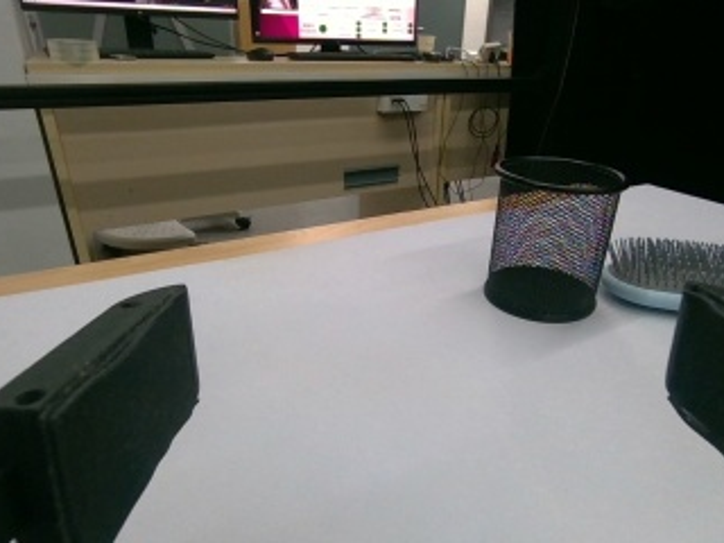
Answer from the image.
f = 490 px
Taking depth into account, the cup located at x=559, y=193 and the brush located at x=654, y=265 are 13.2 cm apart.
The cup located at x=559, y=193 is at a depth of 30.3 cm.
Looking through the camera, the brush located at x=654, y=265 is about 37.7 cm away.
